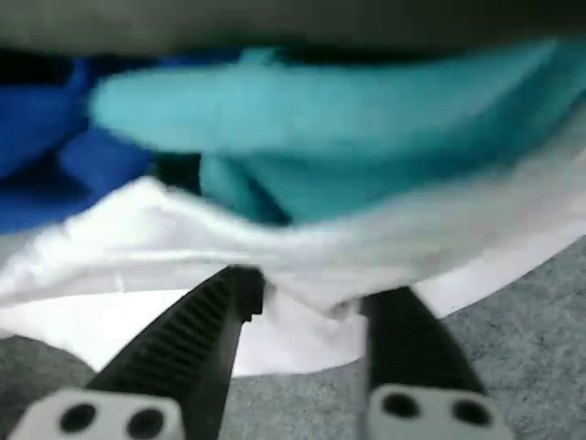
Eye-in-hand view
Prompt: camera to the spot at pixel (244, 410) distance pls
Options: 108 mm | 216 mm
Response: 216 mm

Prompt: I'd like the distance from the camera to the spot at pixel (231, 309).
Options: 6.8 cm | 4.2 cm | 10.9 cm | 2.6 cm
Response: 10.9 cm

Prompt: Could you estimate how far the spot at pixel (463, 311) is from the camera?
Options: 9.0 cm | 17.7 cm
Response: 17.7 cm

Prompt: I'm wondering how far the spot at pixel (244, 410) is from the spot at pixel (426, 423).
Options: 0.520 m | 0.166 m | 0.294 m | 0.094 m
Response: 0.166 m

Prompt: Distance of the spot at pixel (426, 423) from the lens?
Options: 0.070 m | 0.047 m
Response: 0.070 m

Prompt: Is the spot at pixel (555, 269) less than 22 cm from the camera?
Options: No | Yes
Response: Yes

